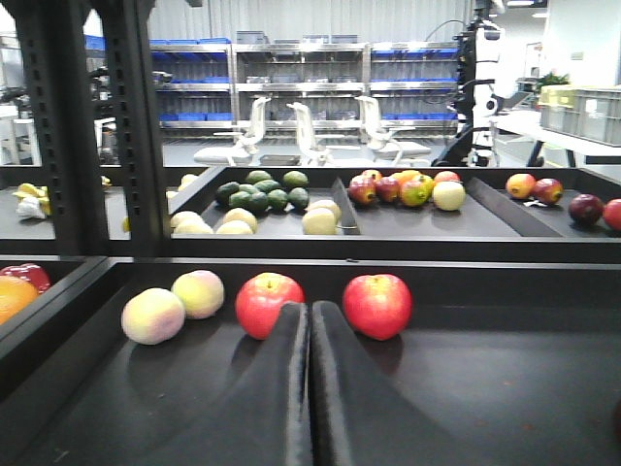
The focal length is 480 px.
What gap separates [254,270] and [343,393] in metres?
0.727

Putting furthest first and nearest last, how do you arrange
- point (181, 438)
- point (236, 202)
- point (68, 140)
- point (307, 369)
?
point (236, 202) > point (68, 140) > point (307, 369) > point (181, 438)

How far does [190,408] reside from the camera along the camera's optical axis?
557 millimetres

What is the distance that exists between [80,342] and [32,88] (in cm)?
40.6

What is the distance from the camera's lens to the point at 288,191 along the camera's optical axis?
1527mm

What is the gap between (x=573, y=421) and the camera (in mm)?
527

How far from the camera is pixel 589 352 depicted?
0.658 m

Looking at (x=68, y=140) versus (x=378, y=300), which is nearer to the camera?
(x=378, y=300)

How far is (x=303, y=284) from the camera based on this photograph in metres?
0.798

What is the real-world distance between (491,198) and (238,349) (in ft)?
3.044

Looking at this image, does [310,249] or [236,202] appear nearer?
[310,249]

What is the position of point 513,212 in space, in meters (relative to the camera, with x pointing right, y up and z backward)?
(0.507, 0.016, -1.190)

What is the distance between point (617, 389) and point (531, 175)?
3.422ft

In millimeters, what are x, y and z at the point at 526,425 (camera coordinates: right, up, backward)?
(236, -224, -523)

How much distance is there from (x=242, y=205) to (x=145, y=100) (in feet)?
1.751

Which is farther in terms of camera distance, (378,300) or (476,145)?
(476,145)

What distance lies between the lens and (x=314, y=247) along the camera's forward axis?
897 millimetres

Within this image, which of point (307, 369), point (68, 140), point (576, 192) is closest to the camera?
point (307, 369)

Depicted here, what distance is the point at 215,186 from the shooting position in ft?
4.772

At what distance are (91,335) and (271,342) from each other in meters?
0.679

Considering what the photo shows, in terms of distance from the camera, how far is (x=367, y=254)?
0.894 m

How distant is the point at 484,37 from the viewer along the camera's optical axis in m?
2.120

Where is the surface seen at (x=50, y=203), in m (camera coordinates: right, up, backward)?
(-0.436, 0.026, -0.824)
